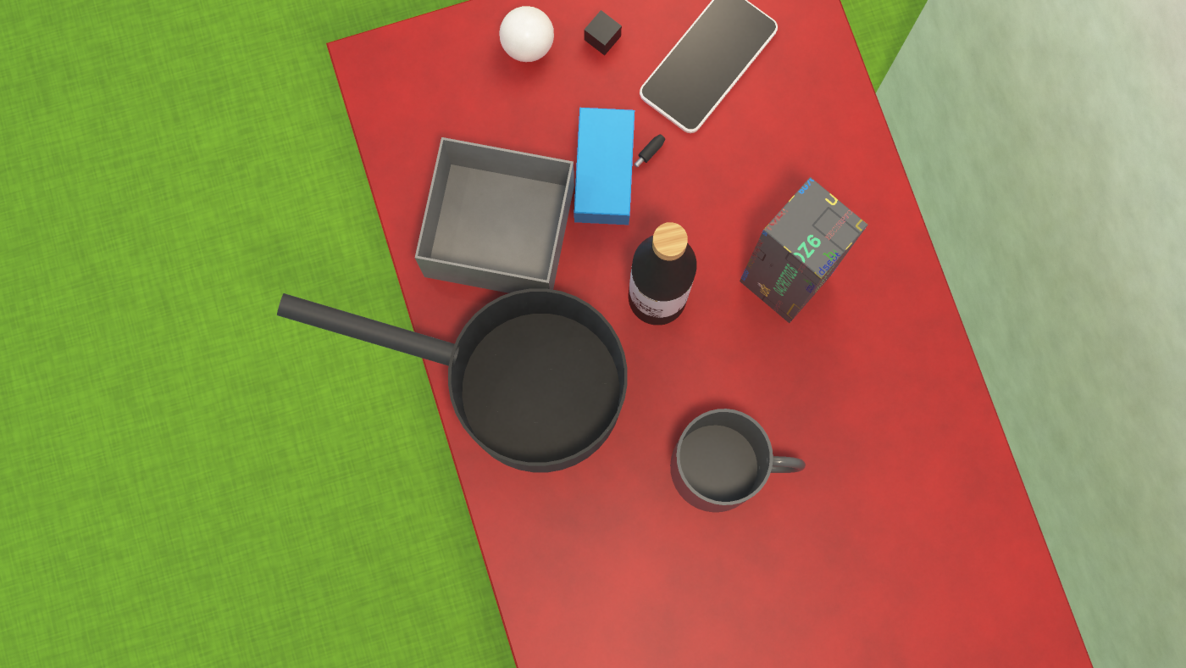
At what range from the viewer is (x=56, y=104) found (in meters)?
2.424

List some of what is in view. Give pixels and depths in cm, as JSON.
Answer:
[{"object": "bottle", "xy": [662, 275], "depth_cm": 128.4}, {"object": "plug", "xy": [650, 149], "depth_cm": 147.1}]

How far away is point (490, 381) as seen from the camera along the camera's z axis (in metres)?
1.433

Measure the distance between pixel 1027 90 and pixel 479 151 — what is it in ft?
2.486

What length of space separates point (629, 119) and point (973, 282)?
3.055ft

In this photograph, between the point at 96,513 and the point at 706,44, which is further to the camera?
the point at 96,513

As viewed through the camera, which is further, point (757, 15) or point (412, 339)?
point (757, 15)

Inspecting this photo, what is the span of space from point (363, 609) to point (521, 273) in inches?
39.28

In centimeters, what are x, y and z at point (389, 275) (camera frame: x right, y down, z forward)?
(-34.0, -9.7, 237.0)

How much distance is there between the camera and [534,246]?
1461mm

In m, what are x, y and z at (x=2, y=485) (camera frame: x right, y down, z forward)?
(-0.957, 0.245, 2.302)

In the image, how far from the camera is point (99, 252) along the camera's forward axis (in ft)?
7.794

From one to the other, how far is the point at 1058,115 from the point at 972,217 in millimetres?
409

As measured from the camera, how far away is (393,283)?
93.20 inches

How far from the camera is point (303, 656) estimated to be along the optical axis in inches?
88.68

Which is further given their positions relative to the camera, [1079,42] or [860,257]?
[1079,42]

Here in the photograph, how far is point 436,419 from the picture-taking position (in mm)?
2325

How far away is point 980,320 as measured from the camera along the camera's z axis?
7.256 ft
